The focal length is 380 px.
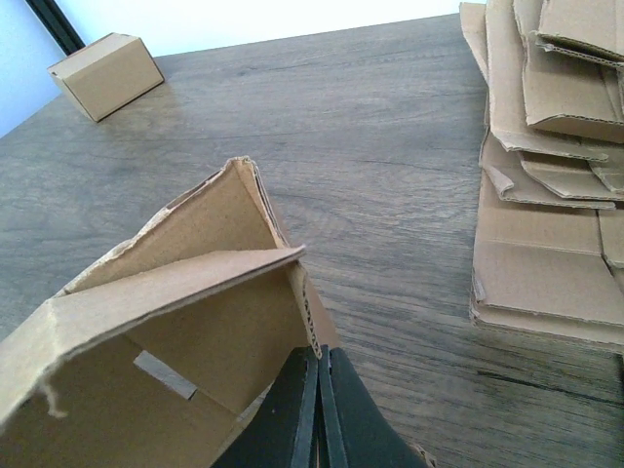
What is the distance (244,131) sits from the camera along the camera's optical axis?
373 mm

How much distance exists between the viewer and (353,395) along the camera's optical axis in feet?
0.224

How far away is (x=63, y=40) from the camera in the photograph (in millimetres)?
685

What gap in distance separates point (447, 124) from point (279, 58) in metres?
0.269

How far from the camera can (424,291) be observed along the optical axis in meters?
0.202

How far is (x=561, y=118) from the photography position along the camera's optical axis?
0.606ft

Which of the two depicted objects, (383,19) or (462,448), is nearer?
(462,448)

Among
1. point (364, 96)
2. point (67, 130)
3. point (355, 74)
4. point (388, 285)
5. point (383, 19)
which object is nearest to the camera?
point (388, 285)

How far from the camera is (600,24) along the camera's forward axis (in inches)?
8.78

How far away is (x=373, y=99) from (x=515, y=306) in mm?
247

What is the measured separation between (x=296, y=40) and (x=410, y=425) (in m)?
0.481

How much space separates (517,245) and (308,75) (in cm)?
30.7

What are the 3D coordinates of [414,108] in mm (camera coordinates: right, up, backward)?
(88, 105, -318)

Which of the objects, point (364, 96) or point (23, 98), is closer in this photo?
point (364, 96)

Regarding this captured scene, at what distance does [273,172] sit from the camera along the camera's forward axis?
31.3 centimetres

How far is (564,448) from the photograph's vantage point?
141 mm

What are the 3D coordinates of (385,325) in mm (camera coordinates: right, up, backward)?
(39, -47, -195)

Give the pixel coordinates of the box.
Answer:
(195, 312)
